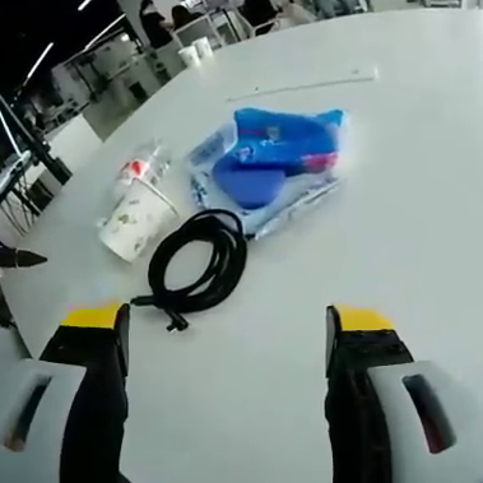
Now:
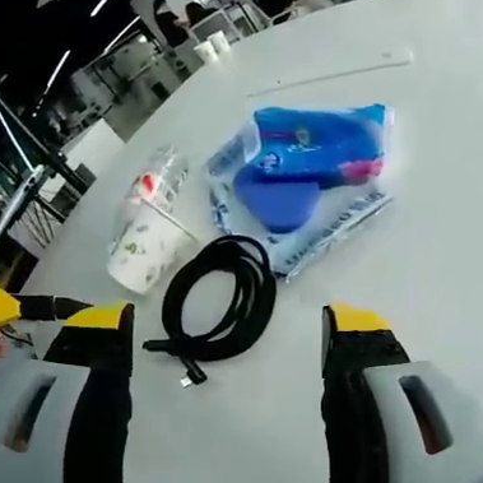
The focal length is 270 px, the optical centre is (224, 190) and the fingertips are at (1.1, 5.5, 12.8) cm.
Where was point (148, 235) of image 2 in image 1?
[139, 207]
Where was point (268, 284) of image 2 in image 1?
[240, 247]
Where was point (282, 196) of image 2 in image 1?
[254, 181]
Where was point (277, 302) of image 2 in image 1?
[248, 259]
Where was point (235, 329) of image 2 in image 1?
[212, 283]
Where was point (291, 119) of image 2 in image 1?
[265, 118]
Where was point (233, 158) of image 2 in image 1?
[213, 151]
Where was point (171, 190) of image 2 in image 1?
[156, 176]
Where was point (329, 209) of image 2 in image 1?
[292, 191]
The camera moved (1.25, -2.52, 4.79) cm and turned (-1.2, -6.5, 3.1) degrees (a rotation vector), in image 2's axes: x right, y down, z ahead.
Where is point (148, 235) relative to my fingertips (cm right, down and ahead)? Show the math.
Same point in image 1: (139, 207)
Lens distortion: small
With the camera's turn undone = (139, 207) rotated by (1.2, 6.5, -3.1) degrees = (173, 205)
Shift in y = 205 − 235 = -30 px
Pixels from centre = 205 − 190 = 15 px
Depth = (focal length × move down − pixels from centre × move ahead) / shift = (270 × (-2.52) − 15 × 4.79) / (-30) = (-680.4 − 71.85) / (-30) = -752.25 / (-30) = 25.1 cm
Right of the camera ≈ -7.3 cm
Down from the camera ≈ 4.3 cm
From the fingertips = (right, down, depth) − fingertips = (-7.3, 4.3, 25.1) − (1.1, 5.5, 12.8) = (-8.4, -1.2, 12.3) cm
Between the fingers? no
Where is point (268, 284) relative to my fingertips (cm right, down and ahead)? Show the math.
Same point in image 1: (240, 247)
Lens distortion: too large to triangulate
Estimated depth ≈ 18.7 cm
Right of the camera ≈ 3.2 cm
Down from the camera ≈ 6.9 cm
From the fingertips = (right, down, depth) − fingertips = (3.2, 6.9, 18.7) − (1.1, 5.5, 12.8) = (2.1, 1.4, 5.9) cm
Between the fingers? no
